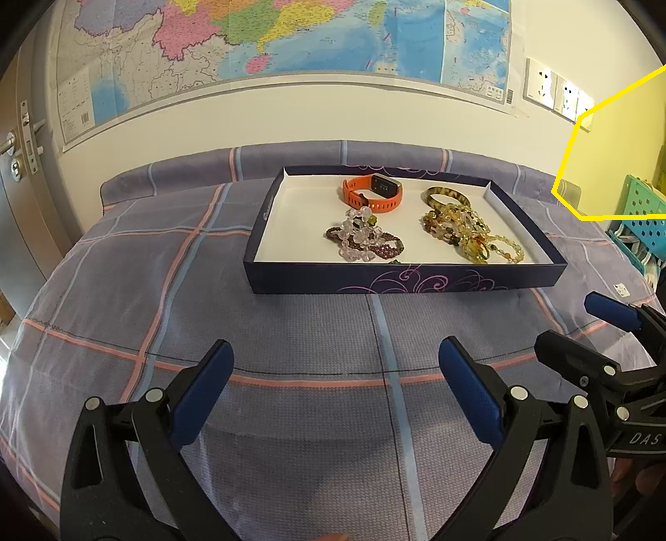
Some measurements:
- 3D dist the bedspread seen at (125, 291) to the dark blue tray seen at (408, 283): 24.7 cm
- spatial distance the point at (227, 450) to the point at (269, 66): 42.5 cm
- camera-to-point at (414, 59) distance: 27.1 cm
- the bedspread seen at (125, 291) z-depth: 17.7 cm
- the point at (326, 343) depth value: 15.9 cm
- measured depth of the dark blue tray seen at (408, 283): 18.3 cm
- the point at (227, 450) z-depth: 10.2 cm
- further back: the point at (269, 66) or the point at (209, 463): the point at (269, 66)
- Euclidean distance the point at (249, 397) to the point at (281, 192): 22.8 cm
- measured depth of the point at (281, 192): 28.7 cm
